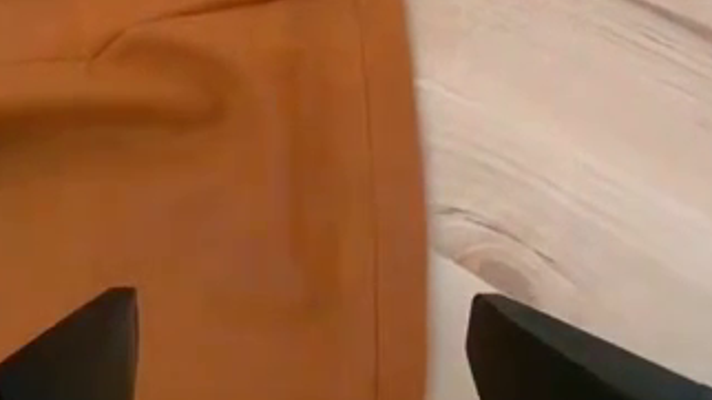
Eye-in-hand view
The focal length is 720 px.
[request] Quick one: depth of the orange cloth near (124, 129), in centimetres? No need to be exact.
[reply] 23 cm or so.
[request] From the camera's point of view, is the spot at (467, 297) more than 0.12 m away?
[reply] Yes
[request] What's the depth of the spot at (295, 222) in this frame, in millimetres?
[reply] Maybe 223 mm.
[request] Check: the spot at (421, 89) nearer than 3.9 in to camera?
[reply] No
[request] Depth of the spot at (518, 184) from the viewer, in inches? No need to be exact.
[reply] I'd say 9 in.
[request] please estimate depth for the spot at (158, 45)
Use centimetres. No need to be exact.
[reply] Close to 23 cm.
